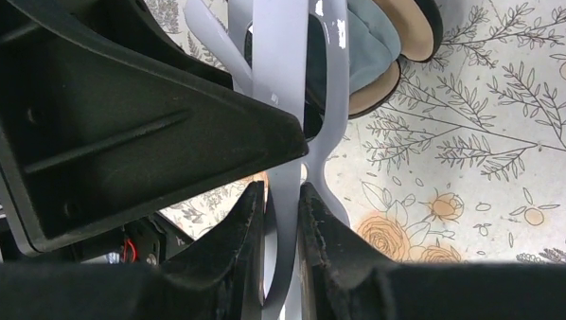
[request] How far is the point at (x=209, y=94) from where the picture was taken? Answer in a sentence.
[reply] The point at (x=209, y=94) has a depth from the camera of 11.8cm.
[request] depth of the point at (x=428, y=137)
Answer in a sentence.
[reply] Measured from the camera, the point at (x=428, y=137) is 24.9cm away.
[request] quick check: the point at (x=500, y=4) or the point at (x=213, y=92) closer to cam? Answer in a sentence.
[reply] In the depth comparison of the point at (x=500, y=4) and the point at (x=213, y=92), the closer one is the point at (x=213, y=92).
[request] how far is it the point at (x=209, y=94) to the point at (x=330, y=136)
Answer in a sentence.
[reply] The real-world distance between the point at (x=209, y=94) and the point at (x=330, y=136) is approximately 5.1cm.
